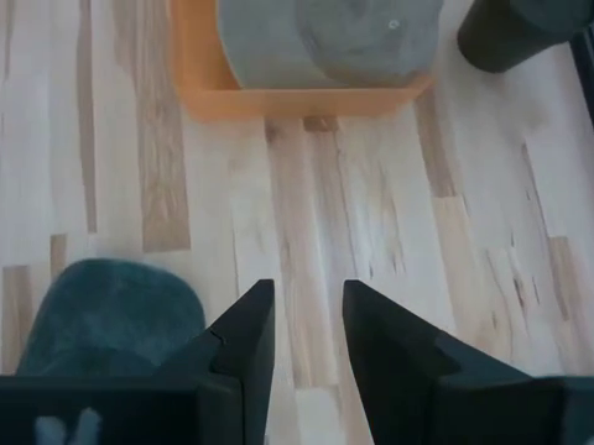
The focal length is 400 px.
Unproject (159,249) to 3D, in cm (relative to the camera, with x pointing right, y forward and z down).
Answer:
(-13.8, 39.0, 2.6)

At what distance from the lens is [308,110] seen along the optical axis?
430 mm

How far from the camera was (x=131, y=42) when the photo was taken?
0.430 m

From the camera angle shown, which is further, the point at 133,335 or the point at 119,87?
the point at 119,87

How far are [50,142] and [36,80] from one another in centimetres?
7.2

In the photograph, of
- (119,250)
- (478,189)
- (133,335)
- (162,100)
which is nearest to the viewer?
(133,335)

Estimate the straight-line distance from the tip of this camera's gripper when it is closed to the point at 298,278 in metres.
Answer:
0.302

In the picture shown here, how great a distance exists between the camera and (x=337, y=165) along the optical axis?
1.450ft

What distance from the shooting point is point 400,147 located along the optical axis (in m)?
0.459

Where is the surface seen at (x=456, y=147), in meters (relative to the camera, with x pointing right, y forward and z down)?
(0.181, 0.472, -0.086)

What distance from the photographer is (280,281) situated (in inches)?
15.94

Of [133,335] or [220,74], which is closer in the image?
[133,335]

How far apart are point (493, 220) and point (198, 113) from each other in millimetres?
344

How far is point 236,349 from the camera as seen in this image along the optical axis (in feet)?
0.215

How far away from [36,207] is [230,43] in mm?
248

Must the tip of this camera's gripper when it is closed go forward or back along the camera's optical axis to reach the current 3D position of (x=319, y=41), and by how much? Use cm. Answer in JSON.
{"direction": "forward", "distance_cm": 24.2}

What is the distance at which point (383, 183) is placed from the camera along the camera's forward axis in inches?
17.58

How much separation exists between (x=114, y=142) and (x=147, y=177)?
51mm

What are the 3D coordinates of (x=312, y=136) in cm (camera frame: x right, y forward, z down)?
(1.6, 44.4, -9.5)

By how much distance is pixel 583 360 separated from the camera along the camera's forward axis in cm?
44.4

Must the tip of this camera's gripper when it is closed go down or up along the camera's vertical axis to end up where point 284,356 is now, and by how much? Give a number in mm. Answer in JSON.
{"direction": "down", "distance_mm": 112}

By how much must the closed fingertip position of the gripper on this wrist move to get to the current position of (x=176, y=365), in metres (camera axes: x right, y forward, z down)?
(-0.022, -0.049, 0.003)

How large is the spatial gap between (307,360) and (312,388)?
2.7cm

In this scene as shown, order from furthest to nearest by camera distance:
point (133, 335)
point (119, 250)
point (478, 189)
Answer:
point (478, 189) > point (119, 250) > point (133, 335)

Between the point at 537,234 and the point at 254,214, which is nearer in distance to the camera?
the point at 254,214

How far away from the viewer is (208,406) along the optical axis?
0.038 metres

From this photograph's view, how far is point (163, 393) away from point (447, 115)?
502 mm
